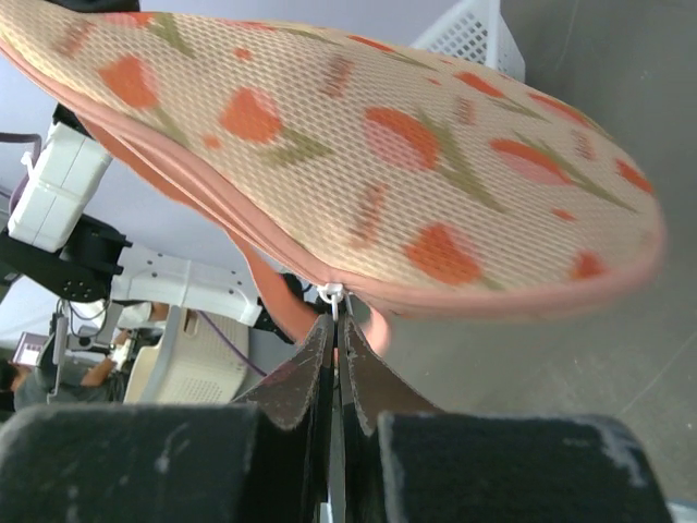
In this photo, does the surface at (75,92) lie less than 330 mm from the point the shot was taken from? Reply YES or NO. YES
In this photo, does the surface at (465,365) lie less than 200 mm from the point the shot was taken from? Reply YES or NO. NO
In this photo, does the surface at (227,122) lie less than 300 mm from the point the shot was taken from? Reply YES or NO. YES
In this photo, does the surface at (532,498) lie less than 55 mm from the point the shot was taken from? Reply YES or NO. YES
